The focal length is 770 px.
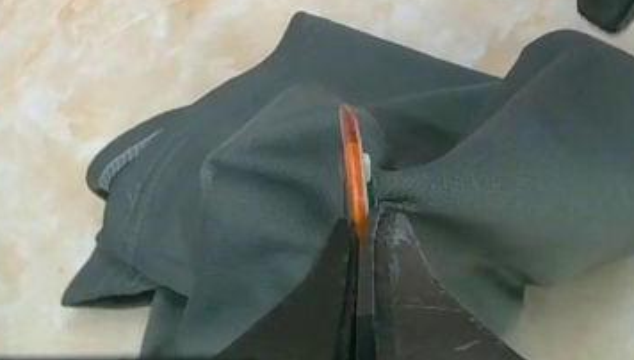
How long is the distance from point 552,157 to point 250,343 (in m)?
0.144

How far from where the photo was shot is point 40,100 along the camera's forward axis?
0.461m

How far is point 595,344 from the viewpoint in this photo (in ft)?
0.894

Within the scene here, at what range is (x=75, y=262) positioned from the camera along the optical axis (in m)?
0.383

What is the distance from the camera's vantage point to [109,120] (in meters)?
0.429

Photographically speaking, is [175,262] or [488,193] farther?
[175,262]

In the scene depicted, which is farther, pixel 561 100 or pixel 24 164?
pixel 24 164

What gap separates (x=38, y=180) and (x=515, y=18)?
10.39 inches

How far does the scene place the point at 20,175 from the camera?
43.1cm

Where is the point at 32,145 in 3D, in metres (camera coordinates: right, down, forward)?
(-0.158, -0.020, 0.441)

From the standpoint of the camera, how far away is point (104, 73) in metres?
0.454

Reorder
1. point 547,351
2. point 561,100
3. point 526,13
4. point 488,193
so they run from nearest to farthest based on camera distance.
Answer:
point 488,193, point 561,100, point 547,351, point 526,13

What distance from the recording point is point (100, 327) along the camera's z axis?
357mm

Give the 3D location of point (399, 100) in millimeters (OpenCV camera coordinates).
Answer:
(36, -35, 331)

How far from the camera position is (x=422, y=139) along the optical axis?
30.5cm

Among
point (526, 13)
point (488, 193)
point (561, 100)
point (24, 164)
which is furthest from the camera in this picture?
point (24, 164)

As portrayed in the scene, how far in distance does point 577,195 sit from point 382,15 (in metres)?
0.214

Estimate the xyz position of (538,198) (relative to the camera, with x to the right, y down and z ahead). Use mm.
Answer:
(60, 5, 204)

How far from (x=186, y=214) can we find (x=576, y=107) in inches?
7.04

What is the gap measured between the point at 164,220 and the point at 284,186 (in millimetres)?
159

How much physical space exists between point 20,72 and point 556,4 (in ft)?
1.060

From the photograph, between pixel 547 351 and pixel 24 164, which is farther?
pixel 24 164

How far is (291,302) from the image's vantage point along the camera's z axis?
0.104 metres
